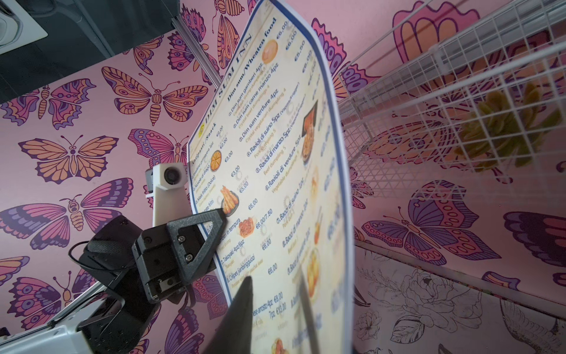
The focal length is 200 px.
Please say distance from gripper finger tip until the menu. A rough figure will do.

3 inches.

